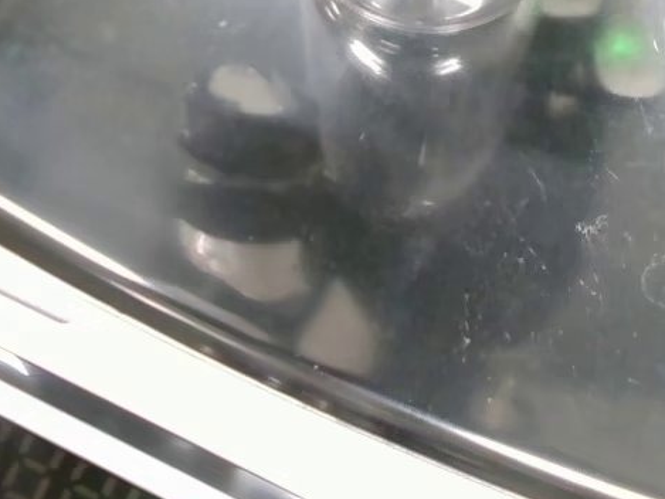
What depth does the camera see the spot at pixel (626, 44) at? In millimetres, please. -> 158 mm.
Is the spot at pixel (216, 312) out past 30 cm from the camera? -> No.
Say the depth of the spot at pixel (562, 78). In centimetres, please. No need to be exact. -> 16 cm.
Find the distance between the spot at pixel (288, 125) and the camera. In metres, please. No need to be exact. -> 0.15 m.
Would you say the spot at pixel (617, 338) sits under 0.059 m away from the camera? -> No.
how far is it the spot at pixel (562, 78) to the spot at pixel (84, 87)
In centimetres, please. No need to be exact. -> 9 cm.
